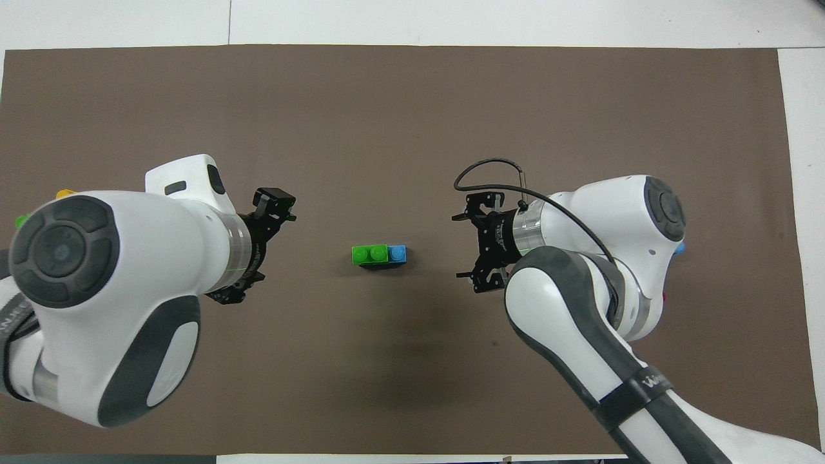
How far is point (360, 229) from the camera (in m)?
0.858
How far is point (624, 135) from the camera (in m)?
0.880
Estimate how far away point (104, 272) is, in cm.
26.4
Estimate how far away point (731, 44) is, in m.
0.902
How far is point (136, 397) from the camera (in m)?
0.309
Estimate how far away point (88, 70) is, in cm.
90.4
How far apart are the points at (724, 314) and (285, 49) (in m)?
1.004
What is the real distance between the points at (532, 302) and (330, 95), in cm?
64.7
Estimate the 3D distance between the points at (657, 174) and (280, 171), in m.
0.750
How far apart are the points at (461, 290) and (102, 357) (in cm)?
62.8
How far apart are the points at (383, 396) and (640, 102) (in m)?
0.768
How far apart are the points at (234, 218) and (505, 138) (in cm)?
60.9
